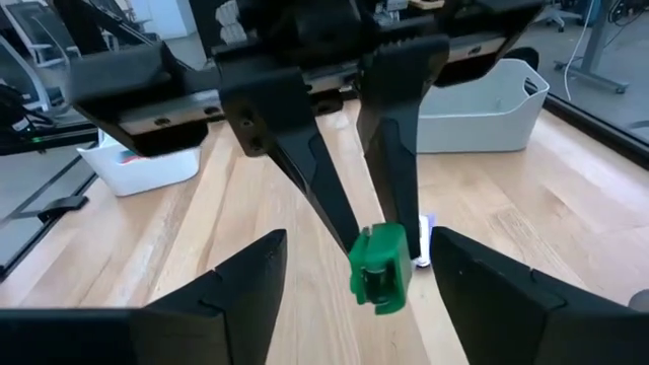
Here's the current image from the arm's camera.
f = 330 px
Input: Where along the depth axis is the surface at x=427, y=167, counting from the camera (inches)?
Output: The surface at x=427, y=167 sits about 16.6 inches away.
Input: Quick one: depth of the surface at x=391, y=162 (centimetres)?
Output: The surface at x=391, y=162 sits about 12.1 centimetres away.
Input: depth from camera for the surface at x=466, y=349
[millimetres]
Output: Looks like 84 millimetres.
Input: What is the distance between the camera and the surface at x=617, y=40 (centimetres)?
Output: I'd estimate 308.1 centimetres.
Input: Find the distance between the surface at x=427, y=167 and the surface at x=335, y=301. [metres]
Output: approx 0.224 metres
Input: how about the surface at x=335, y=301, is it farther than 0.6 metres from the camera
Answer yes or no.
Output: No.
